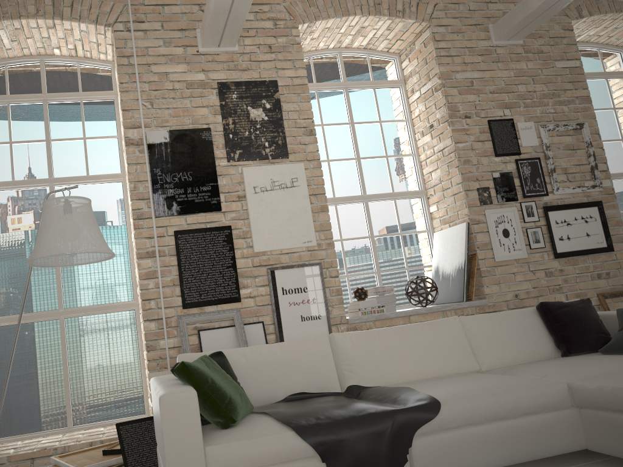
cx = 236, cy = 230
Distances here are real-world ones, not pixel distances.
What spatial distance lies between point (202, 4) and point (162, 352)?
10.7 feet

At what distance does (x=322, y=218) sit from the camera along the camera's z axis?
5.00 meters

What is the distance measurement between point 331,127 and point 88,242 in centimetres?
390

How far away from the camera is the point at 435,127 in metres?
5.71

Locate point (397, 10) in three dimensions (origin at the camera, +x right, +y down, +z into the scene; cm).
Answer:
(166, -227, 559)

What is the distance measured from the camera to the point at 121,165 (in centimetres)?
542

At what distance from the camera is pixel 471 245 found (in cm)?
531

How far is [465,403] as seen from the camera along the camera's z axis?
2.70m

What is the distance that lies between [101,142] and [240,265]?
1.95m

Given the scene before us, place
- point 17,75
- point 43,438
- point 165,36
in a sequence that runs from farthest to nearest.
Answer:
1. point 17,75
2. point 165,36
3. point 43,438

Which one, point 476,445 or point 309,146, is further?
point 309,146

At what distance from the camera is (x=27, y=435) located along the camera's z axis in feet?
15.7

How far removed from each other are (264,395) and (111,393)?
89.9 inches

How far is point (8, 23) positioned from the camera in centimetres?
482

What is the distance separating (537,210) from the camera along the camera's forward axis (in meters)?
5.45

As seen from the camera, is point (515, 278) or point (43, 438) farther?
point (515, 278)

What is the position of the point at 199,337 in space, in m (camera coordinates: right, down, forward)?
(-0.31, 0.89, 4.54)

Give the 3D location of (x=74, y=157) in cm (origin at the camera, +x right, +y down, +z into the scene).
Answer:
(-160, -73, 536)

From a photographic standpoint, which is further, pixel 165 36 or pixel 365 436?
pixel 165 36

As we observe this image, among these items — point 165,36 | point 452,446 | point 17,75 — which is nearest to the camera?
point 452,446

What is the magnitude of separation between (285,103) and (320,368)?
8.96 feet

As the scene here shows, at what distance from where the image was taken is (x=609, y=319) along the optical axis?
3695 millimetres

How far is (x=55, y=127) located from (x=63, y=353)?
2.20m
